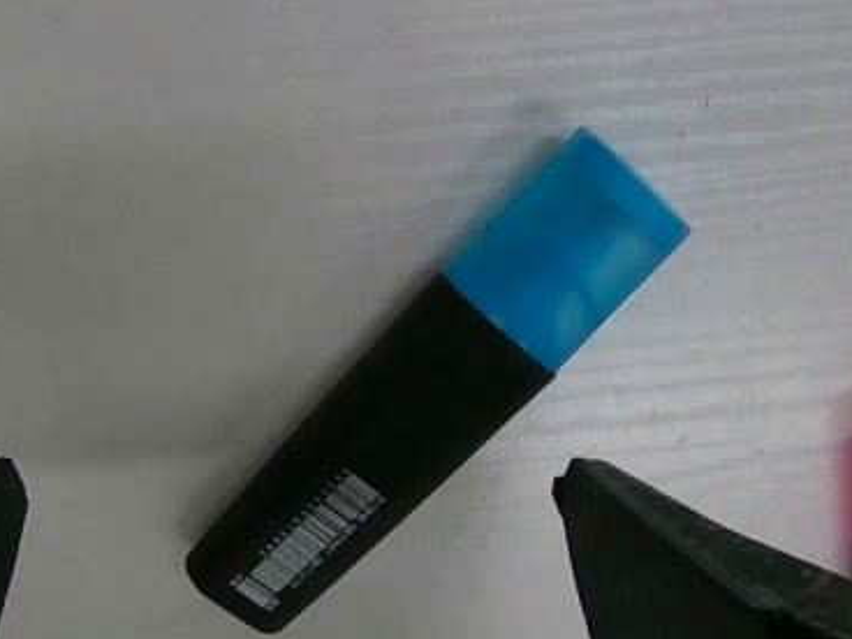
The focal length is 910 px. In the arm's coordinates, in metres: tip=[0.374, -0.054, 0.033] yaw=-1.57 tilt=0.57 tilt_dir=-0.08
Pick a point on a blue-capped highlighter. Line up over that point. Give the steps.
Blue-capped highlighter: at (529, 290)
Where the gripper would land: (290, 454)
Gap right in the image ≈ 0.039 m
Gap up in the image ≈ 0.030 m
Image right, in the arm's axes = (cos(yaw), sin(yaw)) = (cos(-1.57), sin(-1.57)) = (0.001, -1.000)
Image up, in the arm's axes = (-sin(yaw), cos(yaw)) = (1.000, 0.001)
Move = gap right × image right + gap up × image up = 0.039 × (0.001, -1.000) + 0.030 × (1.000, 0.001) = (0.030, -0.039) m
New position = tip + move = (0.374, -0.054) + (0.030, -0.039) = (0.404, -0.093) m
Distance to move = √(0.030² + (-0.039)²) = 0.049 m
Already lined up (within 0.02 m)? 0.049 ≥ 0.02, so no
